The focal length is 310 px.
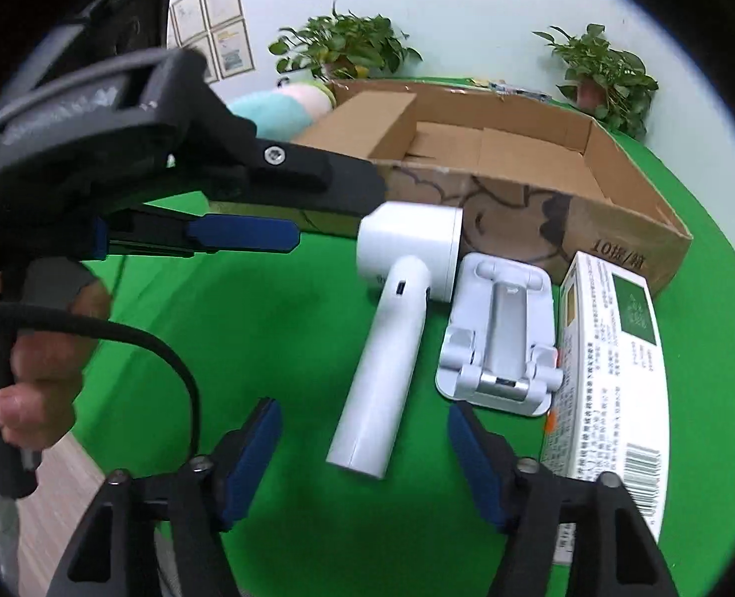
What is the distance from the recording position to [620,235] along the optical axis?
5.49 inches

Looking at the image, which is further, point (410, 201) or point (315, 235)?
point (315, 235)

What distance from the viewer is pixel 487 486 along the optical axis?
0.229 feet

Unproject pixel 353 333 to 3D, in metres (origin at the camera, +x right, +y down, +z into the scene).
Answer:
(-0.008, 0.020, 0.177)

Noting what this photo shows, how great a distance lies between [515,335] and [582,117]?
444 millimetres

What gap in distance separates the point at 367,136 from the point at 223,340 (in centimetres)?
20.5

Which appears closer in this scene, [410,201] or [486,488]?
[486,488]

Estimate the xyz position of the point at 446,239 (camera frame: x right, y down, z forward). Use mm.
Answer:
(37, -28, 141)

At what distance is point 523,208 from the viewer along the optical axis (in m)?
0.16

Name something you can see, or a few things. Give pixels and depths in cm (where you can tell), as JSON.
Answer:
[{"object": "green label", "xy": [634, 308]}, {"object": "open cardboard box", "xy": [511, 200], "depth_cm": 15.9}, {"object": "white hair dryer", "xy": [386, 375]}, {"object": "white phone stand", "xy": [501, 345], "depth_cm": 12.6}]

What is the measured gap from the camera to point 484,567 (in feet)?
0.27

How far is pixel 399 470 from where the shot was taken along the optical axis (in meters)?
0.12

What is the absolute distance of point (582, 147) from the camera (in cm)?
35.3

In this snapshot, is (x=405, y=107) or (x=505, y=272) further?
(x=405, y=107)

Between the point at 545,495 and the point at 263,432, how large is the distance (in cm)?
8.9

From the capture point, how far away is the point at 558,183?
290 mm

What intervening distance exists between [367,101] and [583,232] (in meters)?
0.30

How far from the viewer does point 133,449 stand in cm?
13.5
